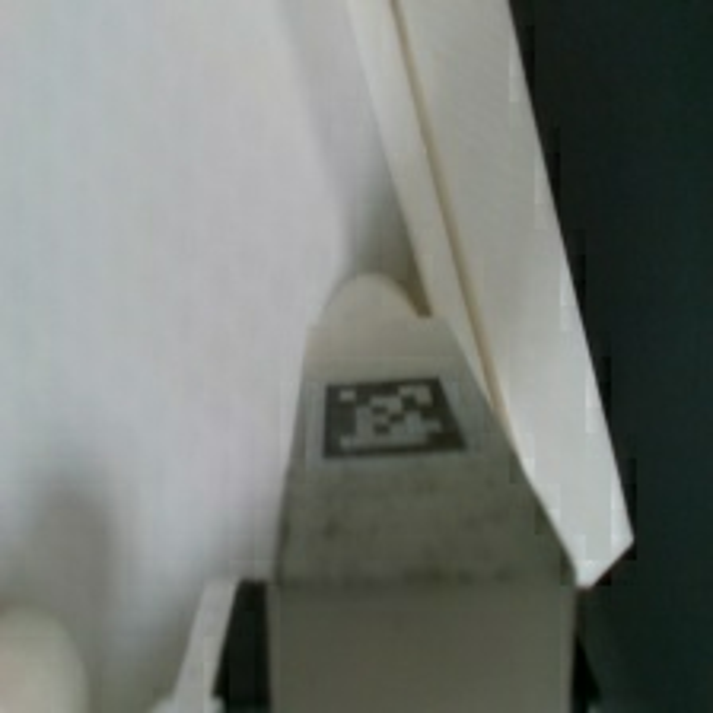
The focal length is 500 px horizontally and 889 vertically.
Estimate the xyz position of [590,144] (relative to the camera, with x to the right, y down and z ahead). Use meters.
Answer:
(0.063, -0.032, 0.140)

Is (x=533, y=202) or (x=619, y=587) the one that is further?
(x=619, y=587)

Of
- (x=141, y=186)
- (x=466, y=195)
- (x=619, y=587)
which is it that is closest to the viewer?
(x=466, y=195)

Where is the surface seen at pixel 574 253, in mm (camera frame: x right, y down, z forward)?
(61, -16, 143)

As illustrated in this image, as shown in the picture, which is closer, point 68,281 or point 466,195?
point 466,195

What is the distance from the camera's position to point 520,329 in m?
0.118

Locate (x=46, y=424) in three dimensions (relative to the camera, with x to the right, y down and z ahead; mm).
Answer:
(-88, 12, 141)

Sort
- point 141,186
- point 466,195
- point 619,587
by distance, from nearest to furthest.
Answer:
point 466,195
point 141,186
point 619,587

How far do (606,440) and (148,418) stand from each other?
0.122 m

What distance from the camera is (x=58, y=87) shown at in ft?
0.423

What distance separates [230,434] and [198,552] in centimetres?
2.3

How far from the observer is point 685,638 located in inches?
6.40

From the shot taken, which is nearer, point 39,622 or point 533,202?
point 533,202

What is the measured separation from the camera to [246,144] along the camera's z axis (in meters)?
0.134

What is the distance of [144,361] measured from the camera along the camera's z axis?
0.459 ft

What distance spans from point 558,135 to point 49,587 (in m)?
0.163

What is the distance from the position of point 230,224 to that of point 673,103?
0.405 feet

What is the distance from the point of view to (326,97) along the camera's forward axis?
0.133m

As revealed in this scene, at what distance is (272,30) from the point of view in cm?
13.0

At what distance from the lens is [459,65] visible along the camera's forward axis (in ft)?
0.359

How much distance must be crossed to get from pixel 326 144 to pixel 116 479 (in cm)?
8.0

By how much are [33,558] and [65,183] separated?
63mm

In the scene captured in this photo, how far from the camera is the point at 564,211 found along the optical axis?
142mm
